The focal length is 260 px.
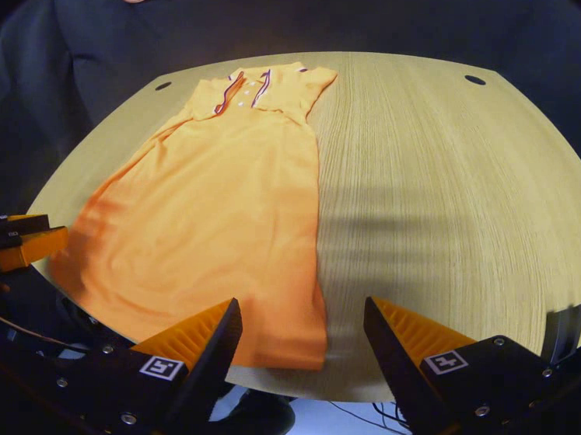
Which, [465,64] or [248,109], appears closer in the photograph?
[248,109]

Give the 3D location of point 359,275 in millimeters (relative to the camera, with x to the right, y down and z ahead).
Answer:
(54, 52, 185)

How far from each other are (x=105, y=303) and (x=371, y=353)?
24.7 cm

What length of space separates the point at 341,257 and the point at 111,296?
228 mm

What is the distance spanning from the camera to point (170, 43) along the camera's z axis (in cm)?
53.0

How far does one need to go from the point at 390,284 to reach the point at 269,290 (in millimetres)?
92

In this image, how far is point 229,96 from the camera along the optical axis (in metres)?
0.395

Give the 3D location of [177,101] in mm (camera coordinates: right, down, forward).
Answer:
(-250, -283, 451)

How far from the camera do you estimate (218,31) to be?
496 millimetres

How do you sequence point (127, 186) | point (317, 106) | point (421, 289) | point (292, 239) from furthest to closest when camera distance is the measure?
point (317, 106) > point (127, 186) > point (292, 239) > point (421, 289)

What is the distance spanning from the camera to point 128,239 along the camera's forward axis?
0.766 ft

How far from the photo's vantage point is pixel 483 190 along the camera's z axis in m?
0.208

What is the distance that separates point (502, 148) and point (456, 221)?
0.179 meters

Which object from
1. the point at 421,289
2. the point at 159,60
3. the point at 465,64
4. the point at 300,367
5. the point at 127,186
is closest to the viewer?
the point at 300,367

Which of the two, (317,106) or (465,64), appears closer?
(317,106)

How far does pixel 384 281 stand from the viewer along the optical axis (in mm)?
178

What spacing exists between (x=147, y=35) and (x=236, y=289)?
85.5 cm

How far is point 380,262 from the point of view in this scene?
0.616 feet

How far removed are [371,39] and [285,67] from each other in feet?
0.900

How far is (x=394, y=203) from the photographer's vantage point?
0.219 m

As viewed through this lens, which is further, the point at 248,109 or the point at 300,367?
the point at 248,109

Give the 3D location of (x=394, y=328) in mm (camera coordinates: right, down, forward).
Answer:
(50, 63, 104)

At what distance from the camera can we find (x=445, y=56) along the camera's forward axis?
0.443 m
